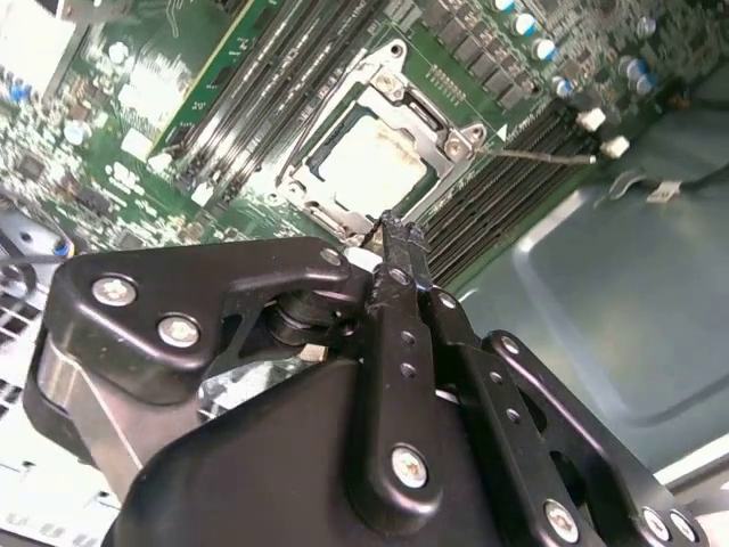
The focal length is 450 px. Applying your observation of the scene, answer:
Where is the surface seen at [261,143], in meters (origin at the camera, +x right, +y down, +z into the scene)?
(-0.049, -0.063, 0.220)

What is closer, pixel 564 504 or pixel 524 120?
pixel 564 504

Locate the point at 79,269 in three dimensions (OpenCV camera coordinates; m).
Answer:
(-0.044, 0.000, 0.070)

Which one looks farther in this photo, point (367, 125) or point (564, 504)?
point (367, 125)

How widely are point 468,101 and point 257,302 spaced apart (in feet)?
0.54

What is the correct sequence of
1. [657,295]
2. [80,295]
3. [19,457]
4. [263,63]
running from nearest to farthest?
[80,295], [657,295], [263,63], [19,457]

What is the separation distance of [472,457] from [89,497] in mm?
247

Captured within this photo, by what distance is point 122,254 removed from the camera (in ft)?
0.25

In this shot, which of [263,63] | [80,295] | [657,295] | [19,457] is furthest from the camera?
[19,457]

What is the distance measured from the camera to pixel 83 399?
0.219 ft

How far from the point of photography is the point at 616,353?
0.567 ft

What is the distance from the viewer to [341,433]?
0.231 ft

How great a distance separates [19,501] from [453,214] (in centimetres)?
27.8

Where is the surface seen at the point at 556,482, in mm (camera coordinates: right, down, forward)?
(31, 34, 72)

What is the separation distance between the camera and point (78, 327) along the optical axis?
64 mm

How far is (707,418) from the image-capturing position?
0.13m

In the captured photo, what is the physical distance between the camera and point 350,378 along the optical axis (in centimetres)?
8.2

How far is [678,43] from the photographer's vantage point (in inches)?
8.03

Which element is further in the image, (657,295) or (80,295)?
(657,295)

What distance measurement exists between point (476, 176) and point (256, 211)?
11.7 cm

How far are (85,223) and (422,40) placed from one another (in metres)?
0.20

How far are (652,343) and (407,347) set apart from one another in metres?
0.12

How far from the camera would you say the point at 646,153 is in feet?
0.71
